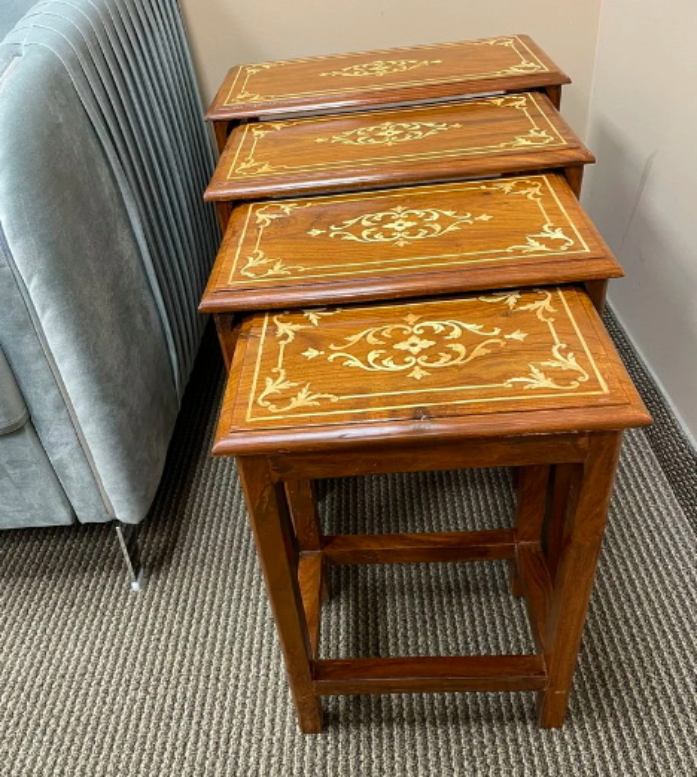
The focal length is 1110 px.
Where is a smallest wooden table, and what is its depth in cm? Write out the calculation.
Location: (431, 424)
Endpoints: (303, 728), (514, 291)
Apparent size = sqrt((514 - 303)^2 + (728 - 291)^2) = 485 px
Actual size: about 46.8 cm
Distance = focal length * actual size / apparent size = 1110 * 46.8 / 485 = 107.1 cm
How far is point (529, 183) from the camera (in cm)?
131.0
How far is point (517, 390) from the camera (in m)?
1.018
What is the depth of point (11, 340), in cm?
131.2
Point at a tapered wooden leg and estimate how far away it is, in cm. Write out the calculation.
Location: (577, 572)
Endpoints: (547, 727), (603, 432)
Apparent size = sqrt((603 - 547)^2 + (727 - 432)^2) = 300 px
Actual size: about 30.0 cm
Distance = focal length * actual size / apparent size = 1110 * 30.0 / 300 = 111.0 cm
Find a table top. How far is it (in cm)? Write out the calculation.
Location: (425, 374)
Endpoints: (228, 386), (618, 359)
Apparent size = sqrt((618 - 228)^2 + (386 - 359)^2) = 391 px
Actual size: about 37.0 cm
Distance = focal length * actual size / apparent size = 1110 * 37.0 / 391 = 105.0 cm
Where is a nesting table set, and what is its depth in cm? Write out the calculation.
Location: (416, 334)
Endpoints: (380, 54), (457, 685)
Apparent size = sqrt((457 - 380)^2 + (685 - 54)^2) = 636 px
Actual size: about 68.3 cm
Distance = focal length * actual size / apparent size = 1110 * 68.3 / 636 = 119.2 cm
